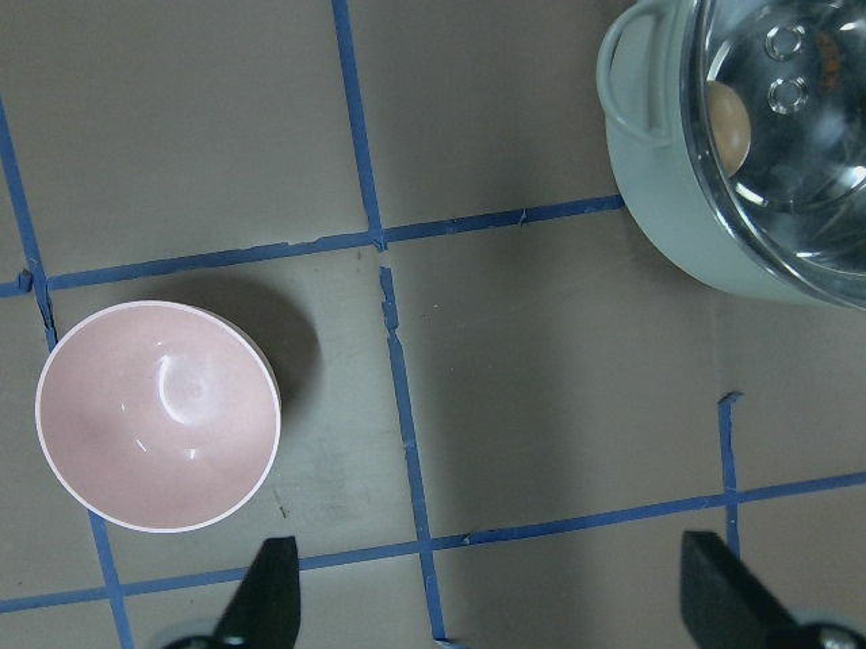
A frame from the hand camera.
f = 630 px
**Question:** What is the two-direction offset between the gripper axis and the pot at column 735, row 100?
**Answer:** 0.163 meters to the right and 0.168 meters up

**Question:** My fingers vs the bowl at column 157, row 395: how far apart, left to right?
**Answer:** 0.210 meters to the left

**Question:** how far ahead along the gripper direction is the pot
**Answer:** about 0.224 meters

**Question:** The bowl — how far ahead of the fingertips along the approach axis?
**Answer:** about 0.281 meters

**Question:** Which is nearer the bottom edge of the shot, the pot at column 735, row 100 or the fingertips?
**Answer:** the fingertips

